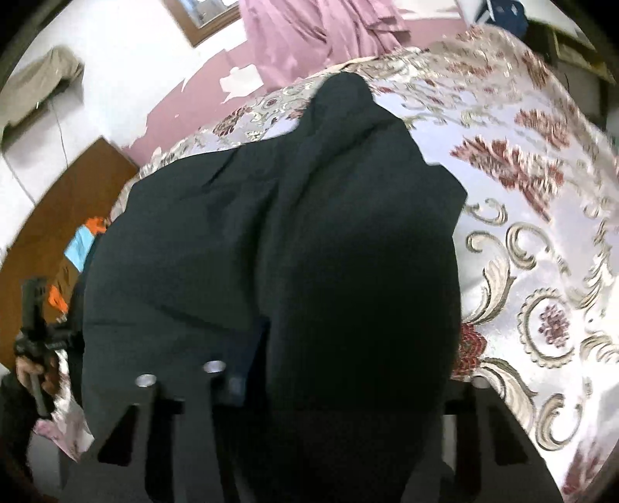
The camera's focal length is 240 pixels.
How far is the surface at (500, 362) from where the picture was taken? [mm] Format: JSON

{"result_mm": 100}

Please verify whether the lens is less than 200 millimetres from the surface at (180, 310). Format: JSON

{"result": true}

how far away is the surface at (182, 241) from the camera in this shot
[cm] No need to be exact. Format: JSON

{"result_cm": 15}

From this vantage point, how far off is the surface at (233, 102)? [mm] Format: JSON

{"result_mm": 965}

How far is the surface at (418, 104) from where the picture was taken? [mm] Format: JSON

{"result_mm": 277}

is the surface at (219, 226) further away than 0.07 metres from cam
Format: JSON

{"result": true}

